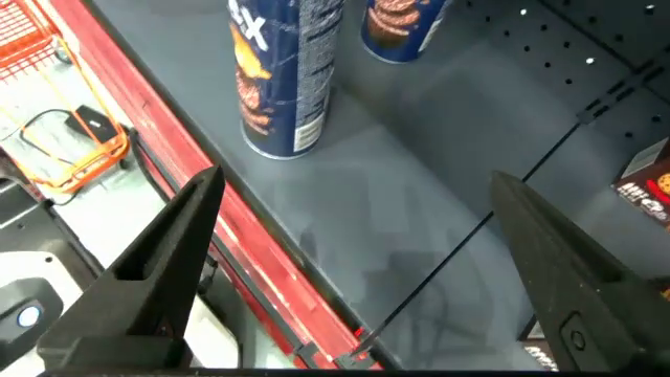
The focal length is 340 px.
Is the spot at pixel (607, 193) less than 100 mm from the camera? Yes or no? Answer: No
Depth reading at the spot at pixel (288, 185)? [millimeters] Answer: Approx. 261 mm
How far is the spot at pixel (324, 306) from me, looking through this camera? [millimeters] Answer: Approx. 237 mm
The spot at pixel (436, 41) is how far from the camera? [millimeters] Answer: Approx. 346 mm
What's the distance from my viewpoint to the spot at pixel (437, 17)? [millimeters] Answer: Approx. 280 mm
